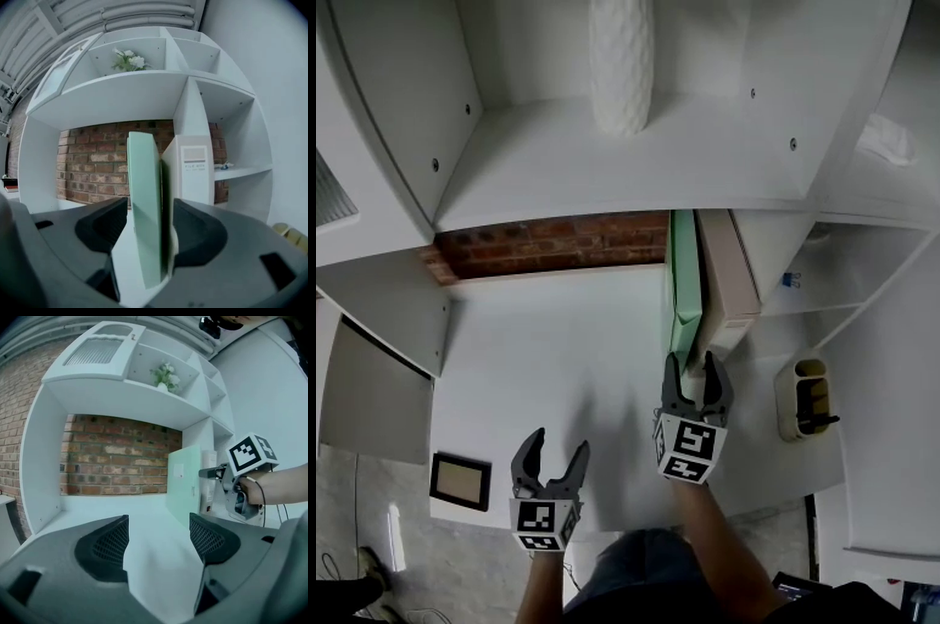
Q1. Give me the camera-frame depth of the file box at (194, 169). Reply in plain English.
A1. About 12.7 cm.

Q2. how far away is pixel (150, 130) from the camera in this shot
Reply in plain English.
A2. It's about 48.0 cm away.

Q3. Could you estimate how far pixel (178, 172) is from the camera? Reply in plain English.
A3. Approximately 12.7 cm.

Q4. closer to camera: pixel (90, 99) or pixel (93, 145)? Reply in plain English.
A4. Pretty sure it's pixel (90, 99).

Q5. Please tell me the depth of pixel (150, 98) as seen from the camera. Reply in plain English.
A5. About 28.5 cm from the camera.

